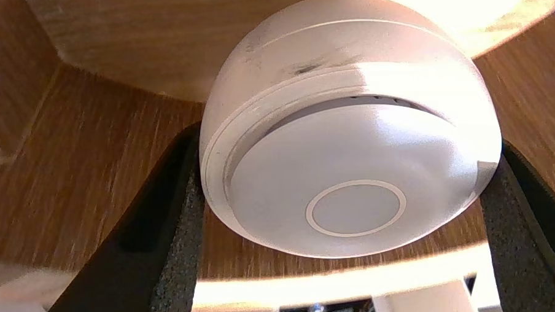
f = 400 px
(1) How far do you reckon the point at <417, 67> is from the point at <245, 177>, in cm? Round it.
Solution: 5 cm
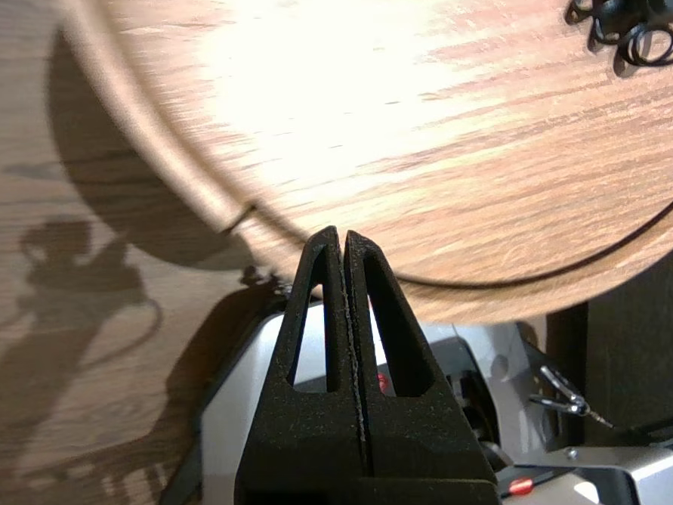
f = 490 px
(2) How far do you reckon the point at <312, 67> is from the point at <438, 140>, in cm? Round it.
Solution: 7 cm
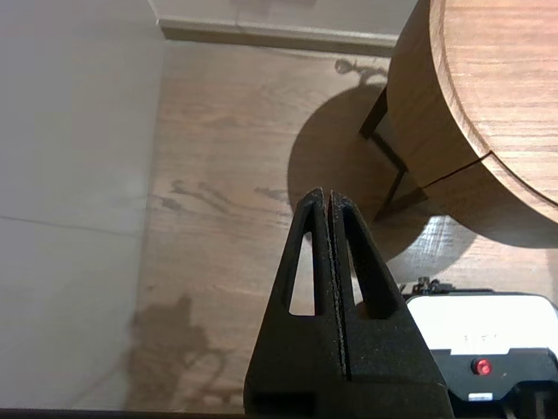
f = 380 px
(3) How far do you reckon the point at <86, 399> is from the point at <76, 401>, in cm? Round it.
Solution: 5 cm
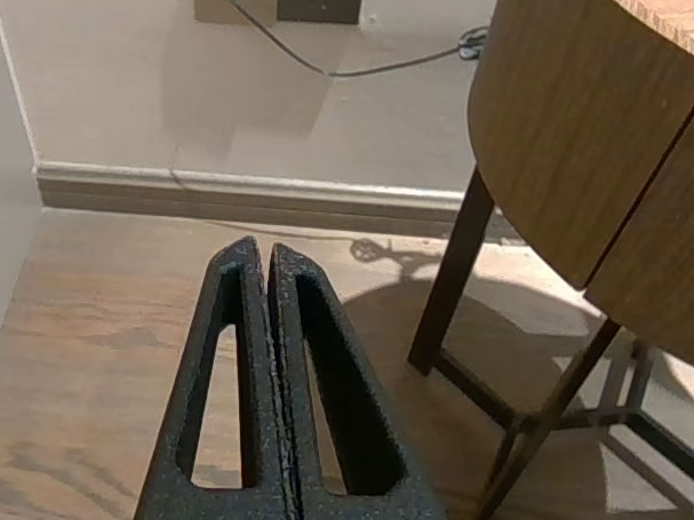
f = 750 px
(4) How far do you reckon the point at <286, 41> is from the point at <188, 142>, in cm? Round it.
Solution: 21 cm
